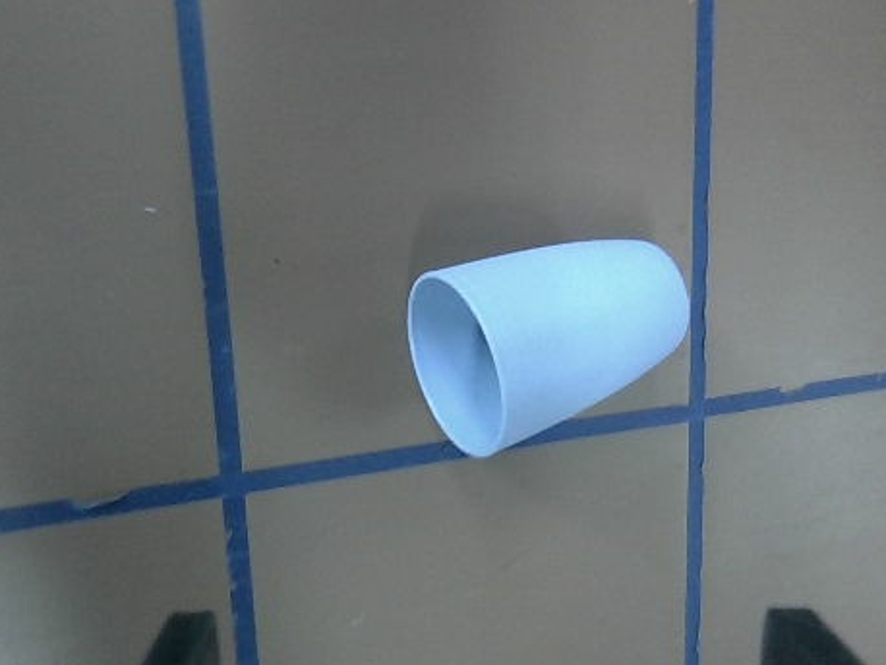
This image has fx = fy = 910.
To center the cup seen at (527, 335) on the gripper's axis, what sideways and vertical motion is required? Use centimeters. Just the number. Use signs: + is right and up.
(+2.4, +2.7)

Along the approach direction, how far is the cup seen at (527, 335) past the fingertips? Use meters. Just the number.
0.199

